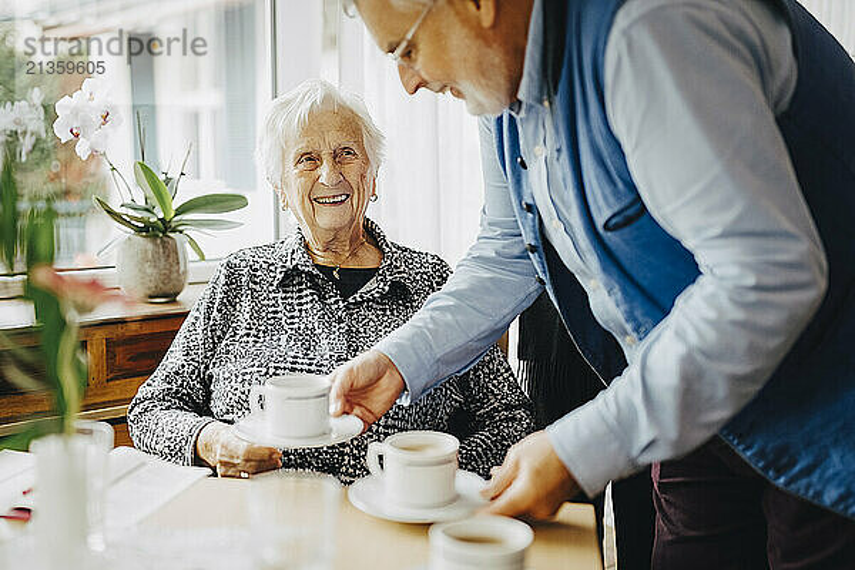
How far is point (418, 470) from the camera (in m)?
1.153
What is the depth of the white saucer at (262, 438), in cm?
134.2
